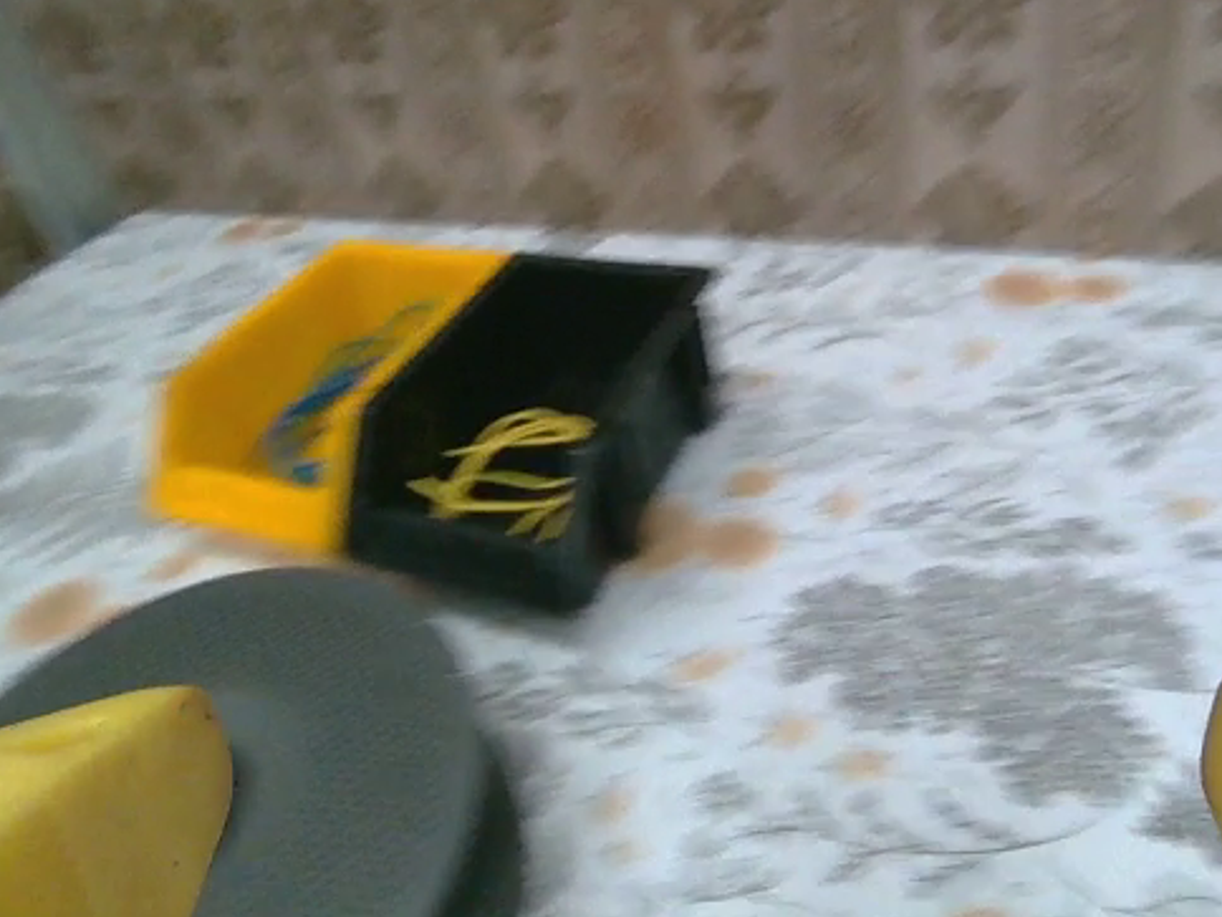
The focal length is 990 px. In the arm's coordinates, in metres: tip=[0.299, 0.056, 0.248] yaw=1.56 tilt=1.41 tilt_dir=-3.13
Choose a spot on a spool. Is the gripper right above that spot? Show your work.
Spool: pixel (374, 837)
Where the gripper would land: below the picture
Gap right in the picture ≈ -0.122 m
Gap up in the picture ≈ 0.095 m
Picture right, in the arm's axes = (cos(yaw), sin(yaw)) = (cos(1.56), sin(1.56)) = (0.011, 1.000)
Picture up, in the arm's axes = (-sin(yaw), cos(yaw)) = (-1.000, 0.011)
Move = gap right × picture right + gap up × picture up = -0.122 × (0.011, 1.000) + 0.095 × (-1.000, 0.011) = (-0.096, -0.121) m
Goal = tip + move = (0.299, 0.056) + (-0.096, -0.121) = (0.203, -0.065) m
Length of the move = √((-0.096)² + (-0.121)²) = 0.154 m
Lined up (within 0.02 m)? 0.154 ≥ 0.02, so no
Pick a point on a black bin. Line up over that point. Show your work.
Black bin: pixel (581, 337)
Where the gripper would land: below the picture
Gap right in the picture ≈ -0.097 m
Gap up in the picture ≈ 0.391 m
Picture right, in the arm's axes = (cos(yaw), sin(yaw)) = (cos(1.56), sin(1.56)) = (0.011, 1.000)
Picture up, in the arm's axes = (-sin(yaw), cos(yaw)) = (-1.000, 0.011)
Move = gap right × picture right + gap up × picture up = -0.097 × (0.011, 1.000) + 0.391 × (-1.000, 0.011) = (-0.392, -0.093) m
Goal = tip + move = (0.299, 0.056) + (-0.392, -0.093) = (-0.093, -0.037) m
Length of the move = √((-0.392)² + (-0.093)²) = 0.403 m
Lined up to begin with (within 0.02 m)? 0.403 ≥ 0.02, so no
